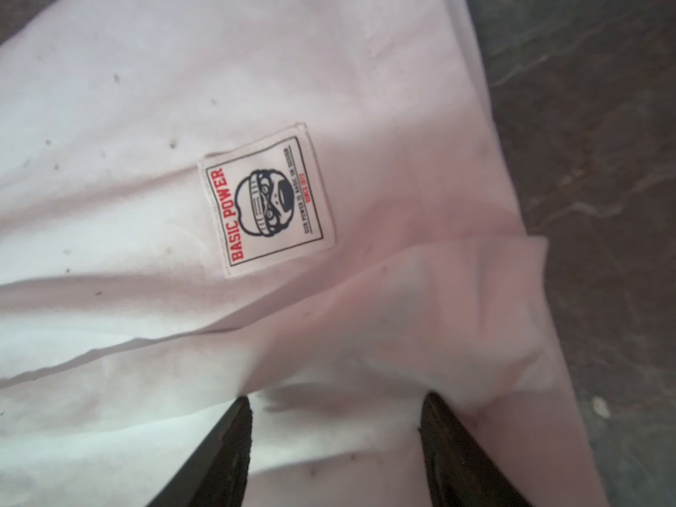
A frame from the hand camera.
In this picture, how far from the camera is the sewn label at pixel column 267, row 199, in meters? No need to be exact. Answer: 0.09 m
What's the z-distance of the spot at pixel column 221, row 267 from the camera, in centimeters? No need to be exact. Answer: 10 cm
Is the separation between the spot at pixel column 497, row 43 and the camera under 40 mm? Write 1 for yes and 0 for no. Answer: 0
